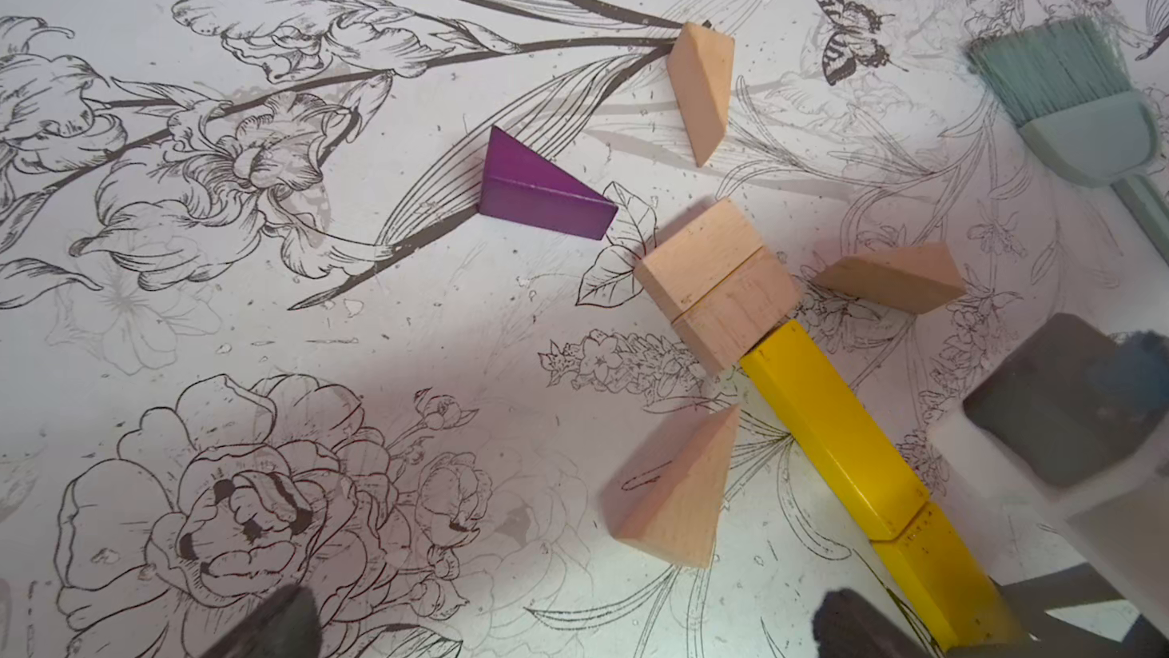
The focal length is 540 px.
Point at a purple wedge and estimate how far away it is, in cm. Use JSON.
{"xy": [539, 188], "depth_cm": 22.4}
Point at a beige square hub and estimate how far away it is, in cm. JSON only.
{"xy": [717, 281], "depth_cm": 24.7}
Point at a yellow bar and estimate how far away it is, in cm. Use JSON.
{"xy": [827, 417], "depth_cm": 23.5}
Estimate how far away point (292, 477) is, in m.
0.195
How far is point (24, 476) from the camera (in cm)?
17.8
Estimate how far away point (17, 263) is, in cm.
19.9
